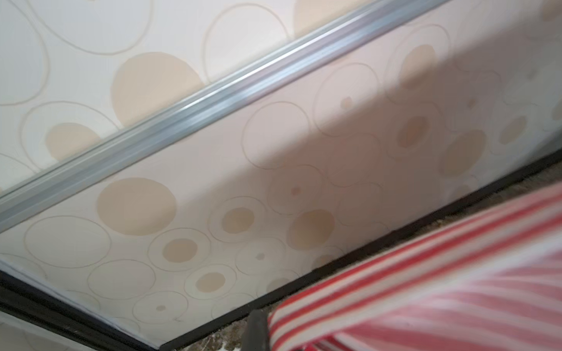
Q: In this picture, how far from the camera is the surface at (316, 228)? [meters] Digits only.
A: 0.52
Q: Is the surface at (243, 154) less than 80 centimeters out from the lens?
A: yep
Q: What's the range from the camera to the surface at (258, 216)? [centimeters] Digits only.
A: 45
